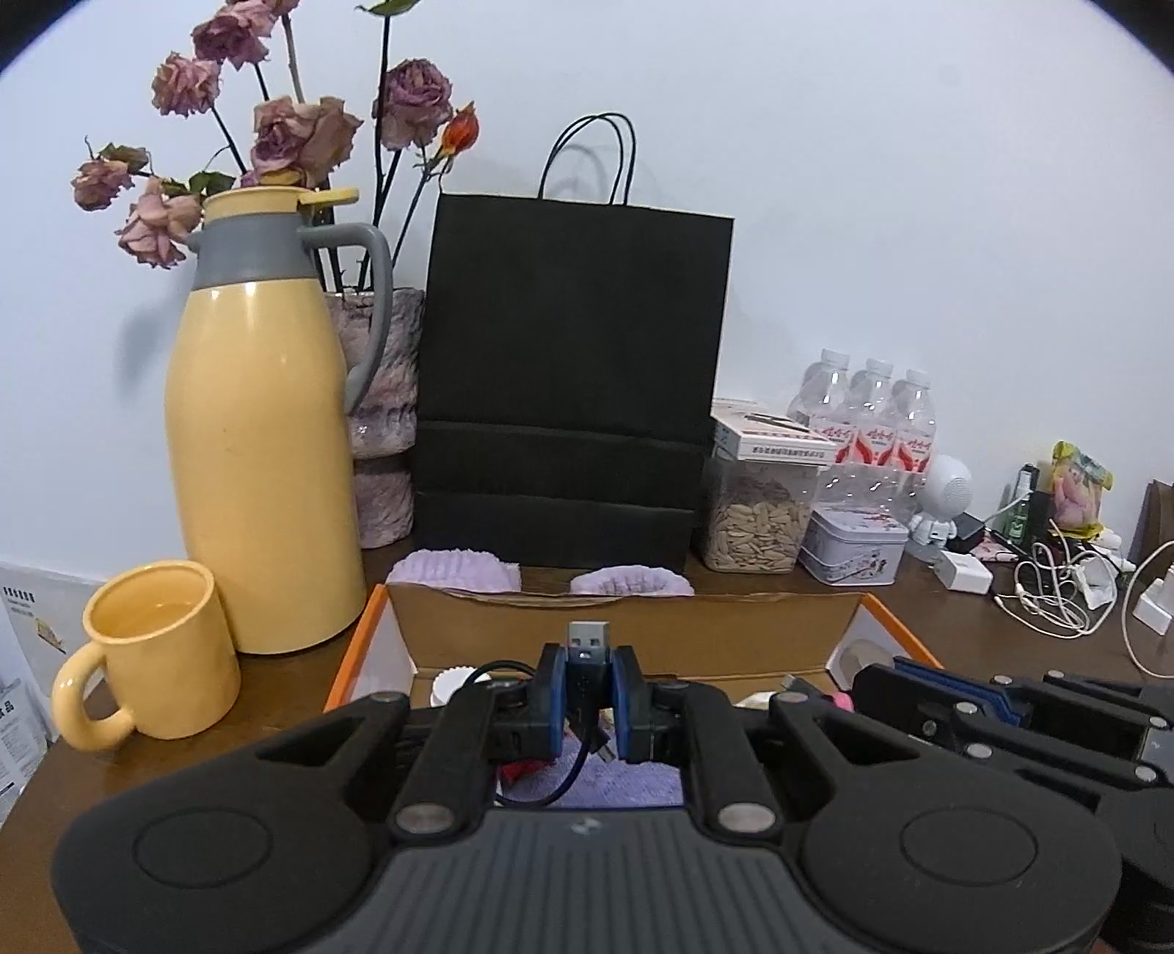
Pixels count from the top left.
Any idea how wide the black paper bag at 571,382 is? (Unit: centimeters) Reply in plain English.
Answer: The estimated width of the black paper bag at 571,382 is 25.0 centimeters.
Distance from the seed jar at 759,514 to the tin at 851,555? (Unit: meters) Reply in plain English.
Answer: The tin at 851,555 and the seed jar at 759,514 are 0.110 meters apart.
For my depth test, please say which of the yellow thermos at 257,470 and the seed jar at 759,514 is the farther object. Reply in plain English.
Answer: Ranking the yellow thermos at 257,470 and the seed jar at 759,514 by depth, the farther comes out as the seed jar.
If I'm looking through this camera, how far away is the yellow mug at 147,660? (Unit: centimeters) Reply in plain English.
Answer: The camera sees the yellow mug at 147,660 at a depth of 21.9 centimeters.
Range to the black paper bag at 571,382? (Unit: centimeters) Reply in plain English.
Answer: Looking through the camera, the black paper bag at 571,382 is about 44.6 centimeters away.
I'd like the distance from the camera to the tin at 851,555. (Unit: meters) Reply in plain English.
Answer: The z-distance from the camera to the tin at 851,555 is 0.500 meters.
